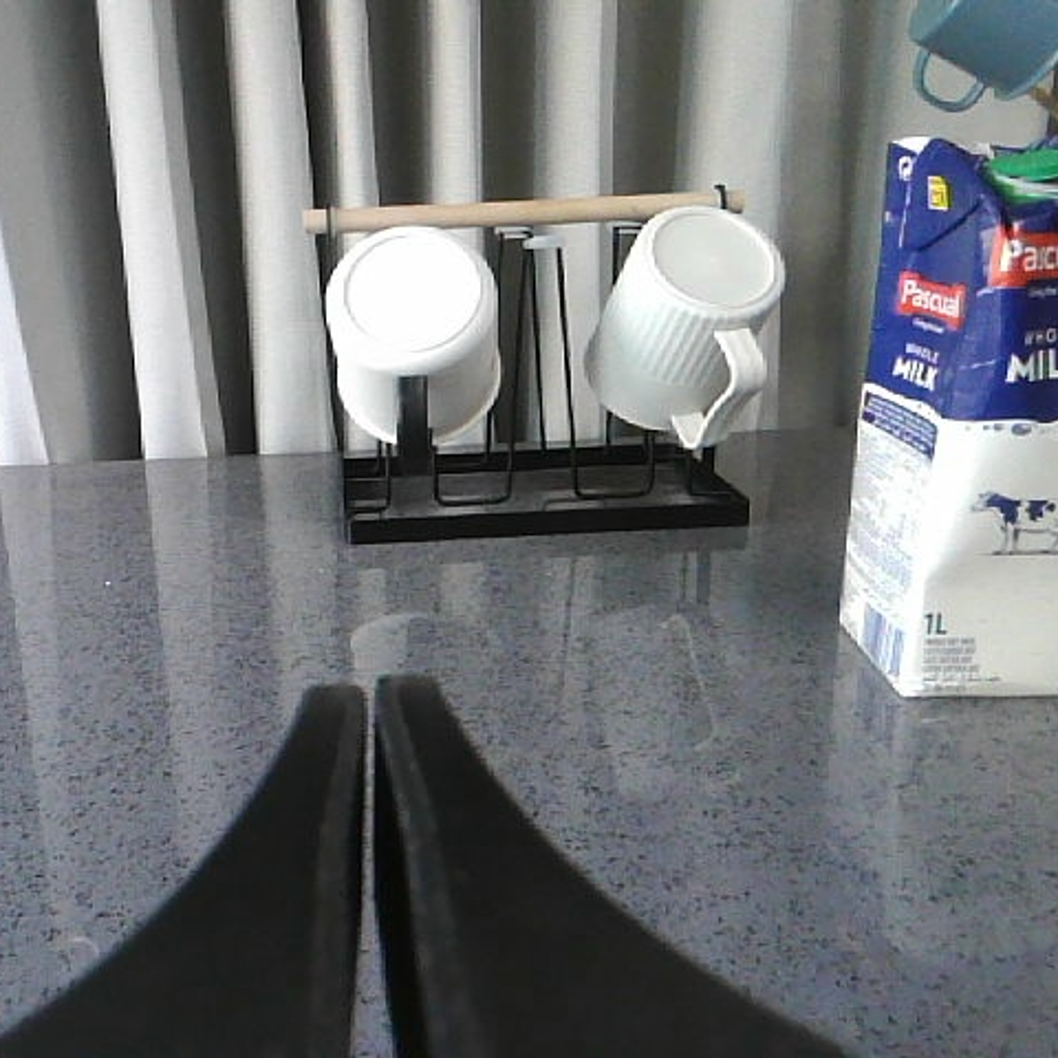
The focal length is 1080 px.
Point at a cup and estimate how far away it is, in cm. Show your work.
Position in the image: (673, 362)
Edge pixels: (647, 427), (741, 218)
Size in pixels = √((741 − 647)² + (427 − 218)²) = 229 px
True size ≈ 11.7 cm
Depth = focal length × true size ÷ size in pixels = 1080 × 11.7 ÷ 229 = 55.2 cm
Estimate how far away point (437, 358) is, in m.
0.528
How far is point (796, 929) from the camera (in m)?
0.295
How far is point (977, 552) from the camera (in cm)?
39.2
